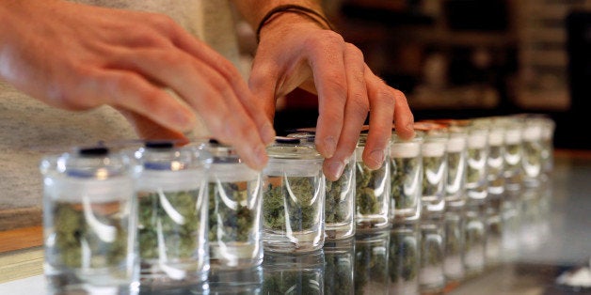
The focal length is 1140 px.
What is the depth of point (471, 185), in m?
1.082
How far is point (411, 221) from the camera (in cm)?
95.0
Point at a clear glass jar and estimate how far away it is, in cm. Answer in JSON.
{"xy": [172, 213], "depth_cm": 68.0}
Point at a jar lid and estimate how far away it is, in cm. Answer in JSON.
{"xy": [87, 163], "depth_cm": 63.8}
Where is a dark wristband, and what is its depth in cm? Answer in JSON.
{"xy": [295, 10], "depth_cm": 102.3}
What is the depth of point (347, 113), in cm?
82.9
